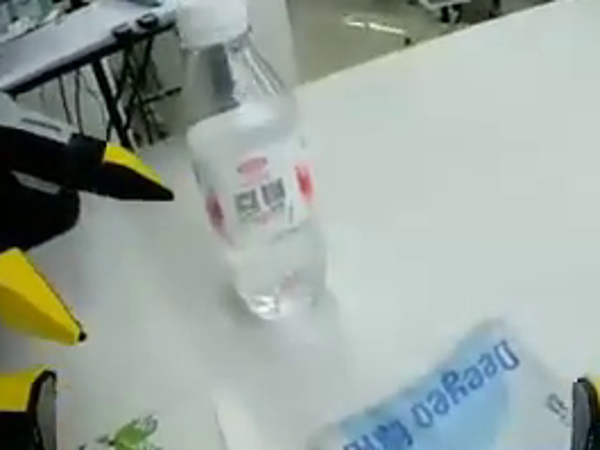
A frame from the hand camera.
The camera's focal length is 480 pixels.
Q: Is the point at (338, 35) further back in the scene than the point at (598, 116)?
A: yes
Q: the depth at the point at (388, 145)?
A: approx. 410mm
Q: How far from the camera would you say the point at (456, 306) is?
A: approx. 252mm
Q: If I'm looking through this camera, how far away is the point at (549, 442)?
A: approx. 166mm
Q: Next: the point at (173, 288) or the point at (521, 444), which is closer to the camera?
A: the point at (521, 444)
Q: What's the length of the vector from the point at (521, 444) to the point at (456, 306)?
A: approx. 96mm
